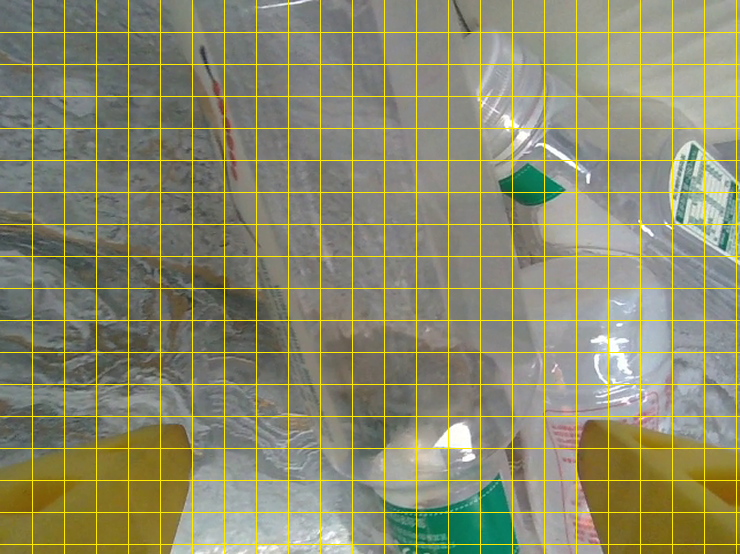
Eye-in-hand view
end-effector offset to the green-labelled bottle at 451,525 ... Right by 1.8 centimetres; down by 3.8 centimetres; forward by 1.0 centimetres.
